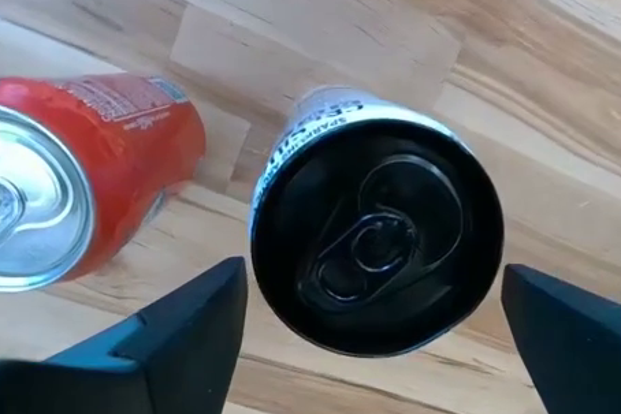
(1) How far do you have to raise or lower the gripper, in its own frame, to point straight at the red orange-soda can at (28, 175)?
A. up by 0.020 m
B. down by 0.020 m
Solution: A
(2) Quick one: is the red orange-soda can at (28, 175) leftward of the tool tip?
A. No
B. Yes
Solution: B
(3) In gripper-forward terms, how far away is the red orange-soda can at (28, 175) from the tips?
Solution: 0.021 m.
